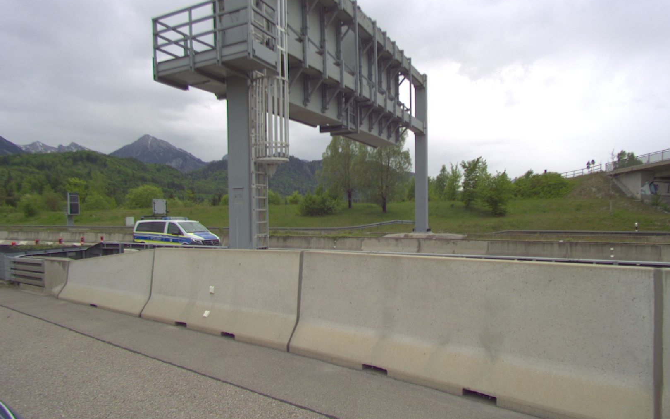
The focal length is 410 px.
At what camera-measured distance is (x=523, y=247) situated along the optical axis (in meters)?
19.7

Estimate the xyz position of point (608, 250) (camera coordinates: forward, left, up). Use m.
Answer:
(18.02, -12.17, -1.75)

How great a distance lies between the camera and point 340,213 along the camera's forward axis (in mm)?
57610

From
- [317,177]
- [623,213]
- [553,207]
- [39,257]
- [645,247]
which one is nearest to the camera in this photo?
[39,257]

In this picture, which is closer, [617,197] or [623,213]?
[623,213]

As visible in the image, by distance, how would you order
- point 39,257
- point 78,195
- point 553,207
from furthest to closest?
point 78,195 → point 553,207 → point 39,257

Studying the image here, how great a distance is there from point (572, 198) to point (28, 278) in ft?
194

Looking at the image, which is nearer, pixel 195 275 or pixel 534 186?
pixel 195 275

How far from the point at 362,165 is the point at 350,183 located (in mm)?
4913

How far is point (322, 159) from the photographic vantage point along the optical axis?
59.7 m

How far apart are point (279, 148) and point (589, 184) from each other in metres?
59.2

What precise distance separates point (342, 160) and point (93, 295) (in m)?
49.1

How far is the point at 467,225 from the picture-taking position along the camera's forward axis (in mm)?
40517

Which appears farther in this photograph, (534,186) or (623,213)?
(534,186)

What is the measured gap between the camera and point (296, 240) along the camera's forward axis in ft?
84.7

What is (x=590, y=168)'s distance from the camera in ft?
203

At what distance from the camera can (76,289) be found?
877 cm

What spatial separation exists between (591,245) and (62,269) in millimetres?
19904

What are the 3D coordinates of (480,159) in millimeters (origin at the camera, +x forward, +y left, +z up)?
(51570, -18372, 6114)

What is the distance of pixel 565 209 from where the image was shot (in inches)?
1976

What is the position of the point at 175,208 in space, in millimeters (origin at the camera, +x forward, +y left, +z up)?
(79114, 30360, 207)

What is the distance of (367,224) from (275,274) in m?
42.7

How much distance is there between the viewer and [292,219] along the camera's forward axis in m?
56.0
